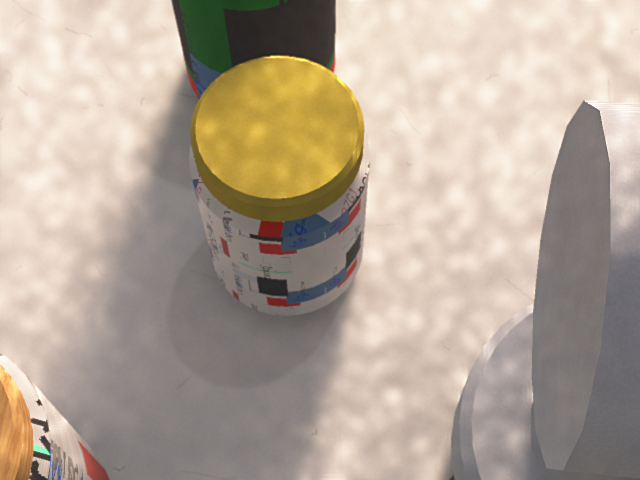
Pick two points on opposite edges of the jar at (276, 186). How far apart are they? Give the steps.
Actual size ~ 6.0 cm
Endpoints: (194, 186), (367, 186)
Size in pixels = 367 - 194 = 173 px
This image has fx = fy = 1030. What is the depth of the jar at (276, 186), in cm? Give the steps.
Distance = focal length * actual size / size in pixels = 1030 * 6.0 / 173 = 35.7 cm
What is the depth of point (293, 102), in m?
0.35
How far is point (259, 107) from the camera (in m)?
0.35
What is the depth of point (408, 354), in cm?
41.5
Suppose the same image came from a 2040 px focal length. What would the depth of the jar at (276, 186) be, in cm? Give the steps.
Distance = focal length * actual size / size in pixels = 2040 * 6.0 / 173 = 70.8 cm
